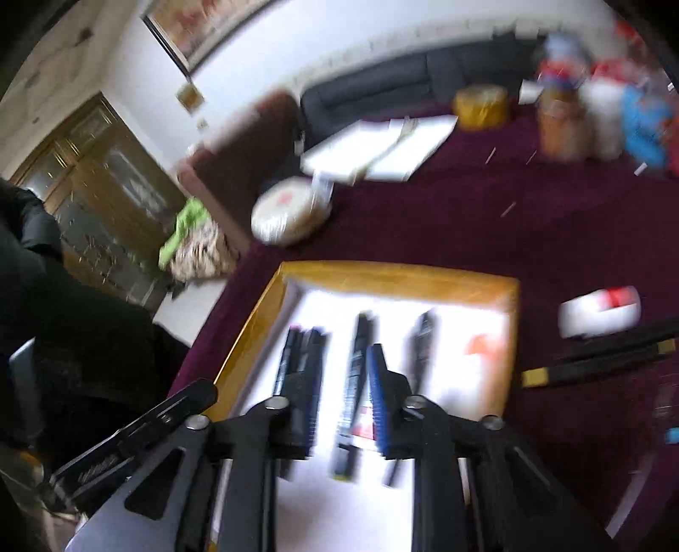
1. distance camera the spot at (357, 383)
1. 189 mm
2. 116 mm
1
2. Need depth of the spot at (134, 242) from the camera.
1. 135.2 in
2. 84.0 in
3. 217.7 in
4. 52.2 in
2
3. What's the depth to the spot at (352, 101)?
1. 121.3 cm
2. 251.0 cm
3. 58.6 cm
1
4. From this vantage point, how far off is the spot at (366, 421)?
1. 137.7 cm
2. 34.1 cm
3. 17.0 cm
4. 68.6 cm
3
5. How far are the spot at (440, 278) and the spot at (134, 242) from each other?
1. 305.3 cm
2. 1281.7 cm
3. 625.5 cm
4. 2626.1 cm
1
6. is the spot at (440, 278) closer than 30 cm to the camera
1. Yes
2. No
1
